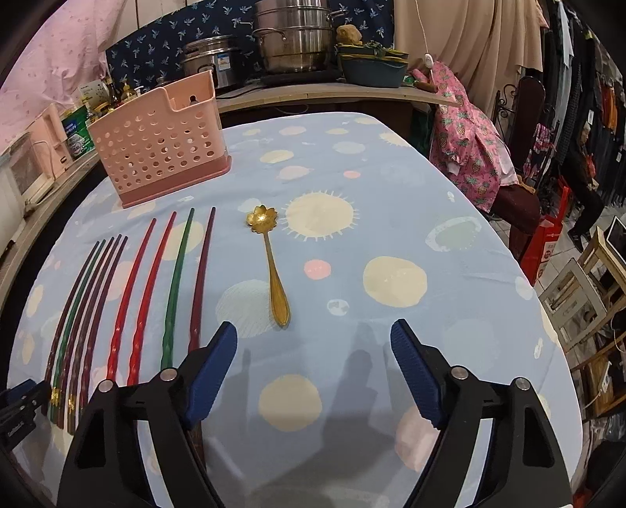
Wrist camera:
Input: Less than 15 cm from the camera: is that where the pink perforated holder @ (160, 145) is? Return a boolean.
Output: false
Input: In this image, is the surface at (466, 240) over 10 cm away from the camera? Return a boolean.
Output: true
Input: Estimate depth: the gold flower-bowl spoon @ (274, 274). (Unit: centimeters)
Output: approximately 17.4 cm
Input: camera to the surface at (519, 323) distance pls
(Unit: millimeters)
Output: approximately 128 mm
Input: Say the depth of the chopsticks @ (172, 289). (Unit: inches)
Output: approximately 6.6 in
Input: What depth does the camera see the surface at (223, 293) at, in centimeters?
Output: approximately 16.9 cm
